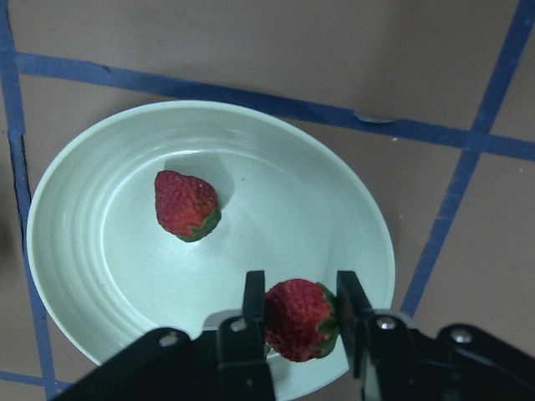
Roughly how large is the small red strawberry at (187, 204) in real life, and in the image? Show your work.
True size ≈ 3.4 cm
Edge pixels: (187, 175), (187, 241)
Apparent size = 241 - 175 = 66 px
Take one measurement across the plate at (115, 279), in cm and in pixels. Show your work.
True size ≈ 17.7 cm
Edge pixels: (29, 253), (364, 186)
Apparent size = sqrt((364 - 29)^2 + (253 - 186)^2) = 342 px
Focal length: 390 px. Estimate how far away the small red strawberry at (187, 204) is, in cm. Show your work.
Depth = focal length * true size / apparent size = 390 * 3.4 / 66 = 20.1 cm
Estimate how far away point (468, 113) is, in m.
0.191
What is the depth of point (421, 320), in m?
0.249
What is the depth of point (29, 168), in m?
0.216
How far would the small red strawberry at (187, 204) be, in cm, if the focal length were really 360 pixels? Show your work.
Depth = focal length * true size / apparent size = 360 * 3.4 / 66 = 18.5 cm
